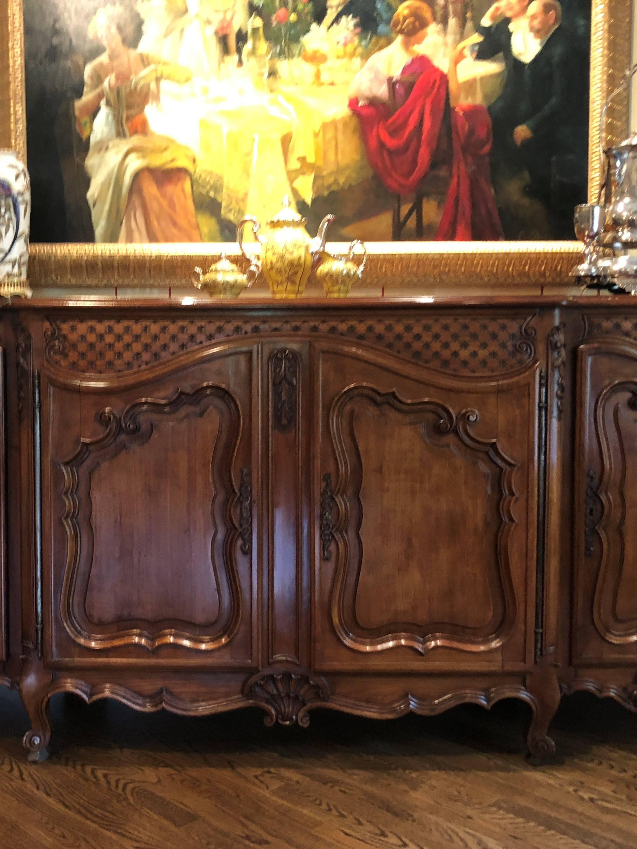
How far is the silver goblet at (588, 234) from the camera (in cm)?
211.3
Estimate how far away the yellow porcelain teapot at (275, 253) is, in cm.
206.1
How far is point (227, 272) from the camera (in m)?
2.08
